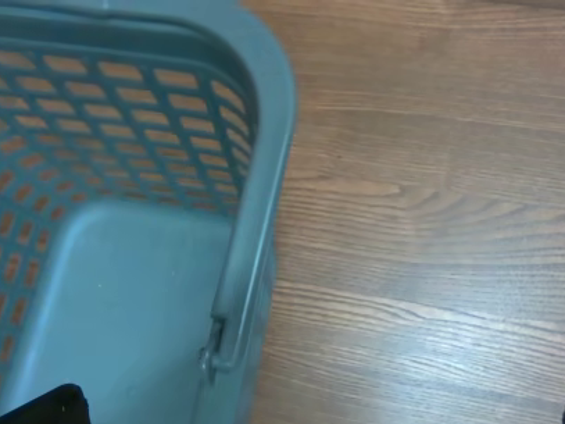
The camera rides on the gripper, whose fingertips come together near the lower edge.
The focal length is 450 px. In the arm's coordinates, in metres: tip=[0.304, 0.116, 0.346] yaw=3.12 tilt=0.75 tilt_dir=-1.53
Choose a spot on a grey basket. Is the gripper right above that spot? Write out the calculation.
Grey basket: at (85, 125)
Spot straight below the gripper: (338, 392)
Gap right in the image ≈ -0.190 m
Gap up in the image ≈ 0.192 m
Image right, in the arm's axes = (cos(yaw), sin(yaw)) = (cos(3.12), sin(3.12)) = (-1.000, 0.022)
Image up, in the arm's axes = (-sin(yaw), cos(yaw)) = (-0.022, -1.000)
Move = gap right · image right + gap up · image up = -0.190 · (-1.000, 0.022) + 0.192 · (-0.022, -1.000) = (0.186, -0.196) m
Goal = tip + move = (0.304, 0.116) + (0.186, -0.196) = (0.490, -0.080) m
Distance to move = √(0.186² + (-0.196)²) = 0.270 m
Lined up (within 0.02 m)? 0.270 ≥ 0.02, so no
